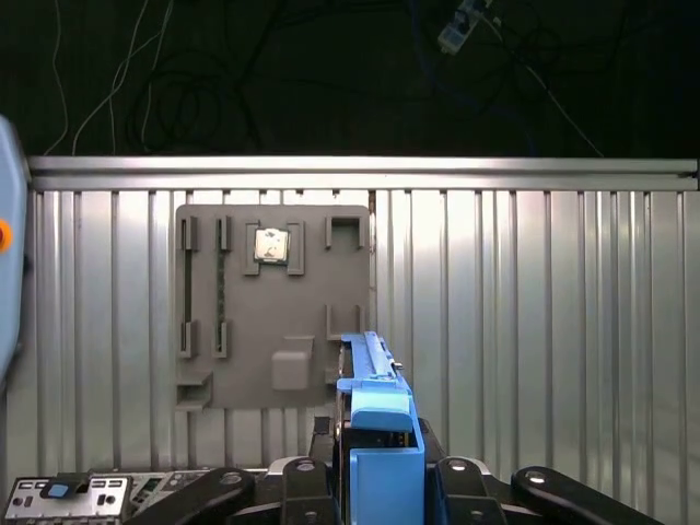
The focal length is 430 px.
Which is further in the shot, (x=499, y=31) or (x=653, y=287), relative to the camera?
(x=499, y=31)

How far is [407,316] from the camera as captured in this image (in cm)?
47.6

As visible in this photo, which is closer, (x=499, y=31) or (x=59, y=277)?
(x=59, y=277)

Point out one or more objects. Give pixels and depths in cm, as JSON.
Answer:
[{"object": "disk", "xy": [377, 432], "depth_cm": 12.5}, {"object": "ribbed metal tabletop", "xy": [525, 329], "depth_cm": 48.1}, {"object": "grey fixture plate", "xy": [275, 317], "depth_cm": 46.1}]

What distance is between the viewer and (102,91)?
127.1 cm

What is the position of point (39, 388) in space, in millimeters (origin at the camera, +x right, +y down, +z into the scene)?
(-330, 128, 455)

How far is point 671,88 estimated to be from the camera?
4.489ft

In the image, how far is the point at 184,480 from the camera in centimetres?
42.8

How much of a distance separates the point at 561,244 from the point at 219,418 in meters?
0.424

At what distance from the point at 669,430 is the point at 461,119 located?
3.466 feet

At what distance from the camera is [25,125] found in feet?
4.135

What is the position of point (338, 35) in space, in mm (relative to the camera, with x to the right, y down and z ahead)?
(-35, -703, 1299)

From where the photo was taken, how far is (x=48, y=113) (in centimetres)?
126.4

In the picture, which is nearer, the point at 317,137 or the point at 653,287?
the point at 653,287

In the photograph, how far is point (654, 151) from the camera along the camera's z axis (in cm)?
136.8

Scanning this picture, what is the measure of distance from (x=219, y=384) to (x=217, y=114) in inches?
41.06

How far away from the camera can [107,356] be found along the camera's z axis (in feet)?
1.507

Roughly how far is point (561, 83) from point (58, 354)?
1.479m
